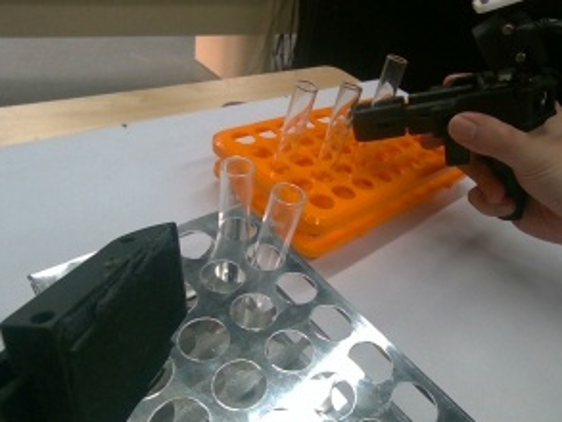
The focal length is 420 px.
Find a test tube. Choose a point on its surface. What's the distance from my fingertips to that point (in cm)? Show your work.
Where the fingertips would meet: at (379, 237), depth ≈ 11.2 cm
Test tube: at (288, 196), depth ≈ 18.2 cm
Ahead = object depth - fingertip depth = 18.2 - 11.2 = 7.0 cm
Right of the fingertips ≈ -3.3 cm
Down from the fingertips ≈ -1.7 cm
Distance = √(ahead² + right² + down²) = √(7.0² + (-3.3)² + (-1.7)²) = 7.9 cm
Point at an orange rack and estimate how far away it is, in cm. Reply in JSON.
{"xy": [384, 175], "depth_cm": 33.7}
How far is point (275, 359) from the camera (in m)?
0.159
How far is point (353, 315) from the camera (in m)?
0.185
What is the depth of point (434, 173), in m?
0.368
